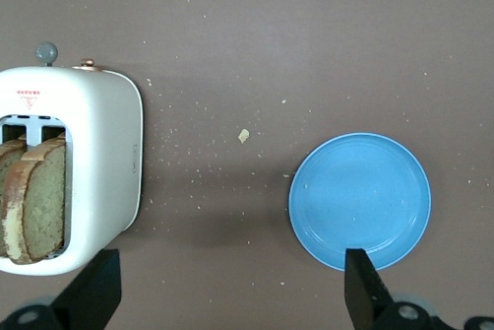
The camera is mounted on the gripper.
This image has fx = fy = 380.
Should a hand pushing the toaster toward the gripper rest on its right side, camera's view?
A. yes
B. no
B.
Measuring the gap starting at the toaster and ending at the gripper, which direction would the ruler point, from the camera's view, right or left?
A. right
B. left
A.
